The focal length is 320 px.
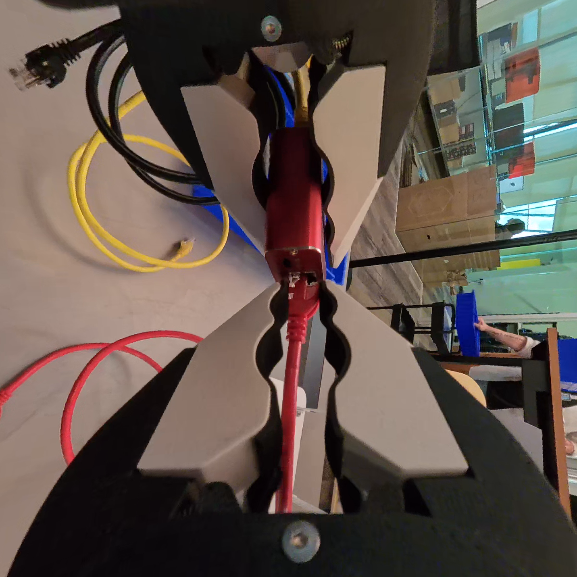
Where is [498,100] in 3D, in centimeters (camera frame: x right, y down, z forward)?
(293.7, -257.1, 461.5)

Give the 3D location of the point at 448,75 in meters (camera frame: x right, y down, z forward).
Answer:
(2.166, -2.799, 4.506)

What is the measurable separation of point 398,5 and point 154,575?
0.140 metres

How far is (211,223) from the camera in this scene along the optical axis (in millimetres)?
487

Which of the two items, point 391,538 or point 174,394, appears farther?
point 174,394

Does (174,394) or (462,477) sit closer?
(462,477)

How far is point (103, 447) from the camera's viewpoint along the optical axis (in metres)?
0.066

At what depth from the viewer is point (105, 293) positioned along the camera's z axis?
1.167 ft

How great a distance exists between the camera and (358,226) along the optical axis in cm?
15.9

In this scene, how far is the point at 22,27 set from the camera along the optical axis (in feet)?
1.072

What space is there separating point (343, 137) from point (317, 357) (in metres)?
0.613

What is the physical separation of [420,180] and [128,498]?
465.3 centimetres

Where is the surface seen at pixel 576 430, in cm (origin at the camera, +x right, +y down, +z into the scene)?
(171.6, 85.1, 176.9)

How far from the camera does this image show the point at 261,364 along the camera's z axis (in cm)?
9.3

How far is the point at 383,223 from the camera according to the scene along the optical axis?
3262mm

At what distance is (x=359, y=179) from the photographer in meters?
0.136

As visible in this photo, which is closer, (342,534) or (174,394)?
(342,534)

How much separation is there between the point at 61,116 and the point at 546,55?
19.964 feet

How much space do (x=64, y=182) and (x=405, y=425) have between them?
0.384 m

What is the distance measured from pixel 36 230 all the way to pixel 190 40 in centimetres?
28.7

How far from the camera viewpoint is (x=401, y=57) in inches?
4.16
